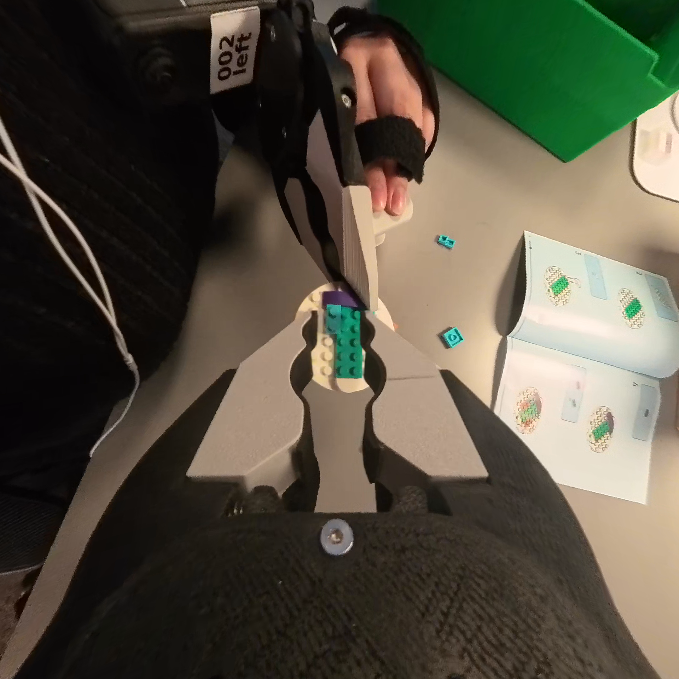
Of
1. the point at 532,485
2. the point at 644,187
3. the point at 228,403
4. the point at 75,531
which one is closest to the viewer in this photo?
the point at 532,485

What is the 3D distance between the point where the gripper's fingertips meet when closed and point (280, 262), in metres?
0.142

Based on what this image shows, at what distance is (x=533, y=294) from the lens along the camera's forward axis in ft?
0.897

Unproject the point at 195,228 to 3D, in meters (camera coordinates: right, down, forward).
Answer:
(-0.111, -0.085, 0.220)

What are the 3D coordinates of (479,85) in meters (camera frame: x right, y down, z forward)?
(0.148, -0.268, 0.300)

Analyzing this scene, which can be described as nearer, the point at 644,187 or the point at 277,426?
the point at 277,426

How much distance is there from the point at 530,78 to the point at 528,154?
0.068 meters

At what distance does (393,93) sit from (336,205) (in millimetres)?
68

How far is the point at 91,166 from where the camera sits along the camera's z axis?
0.139m

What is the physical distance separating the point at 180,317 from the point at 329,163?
0.158 metres

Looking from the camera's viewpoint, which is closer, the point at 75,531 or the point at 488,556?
the point at 488,556

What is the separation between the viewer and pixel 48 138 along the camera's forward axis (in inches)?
4.78

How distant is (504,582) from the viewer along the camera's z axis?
4.5 centimetres

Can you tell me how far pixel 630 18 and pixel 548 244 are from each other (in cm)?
29.3

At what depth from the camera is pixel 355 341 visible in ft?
0.521

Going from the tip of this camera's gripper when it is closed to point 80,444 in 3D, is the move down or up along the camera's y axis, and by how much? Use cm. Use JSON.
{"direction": "down", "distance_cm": 10.2}

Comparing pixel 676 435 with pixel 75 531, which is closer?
pixel 75 531

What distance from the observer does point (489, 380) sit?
279 millimetres

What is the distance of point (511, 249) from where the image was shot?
29.8cm

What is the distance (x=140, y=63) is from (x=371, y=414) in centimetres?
18.3

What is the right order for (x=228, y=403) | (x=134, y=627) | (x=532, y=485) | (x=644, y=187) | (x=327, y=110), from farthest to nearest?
(x=644, y=187) → (x=327, y=110) → (x=228, y=403) → (x=532, y=485) → (x=134, y=627)

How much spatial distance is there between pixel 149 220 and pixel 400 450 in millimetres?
194

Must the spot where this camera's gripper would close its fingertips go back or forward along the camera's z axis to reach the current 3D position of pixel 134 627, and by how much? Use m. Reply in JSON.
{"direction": "back", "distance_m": 0.113}

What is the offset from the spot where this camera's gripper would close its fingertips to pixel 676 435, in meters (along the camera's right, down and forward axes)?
(0.348, 0.113, 0.141)

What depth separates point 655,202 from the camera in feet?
1.066

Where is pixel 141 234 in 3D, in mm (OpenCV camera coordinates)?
(-118, -62, 170)

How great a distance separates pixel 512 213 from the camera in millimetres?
303
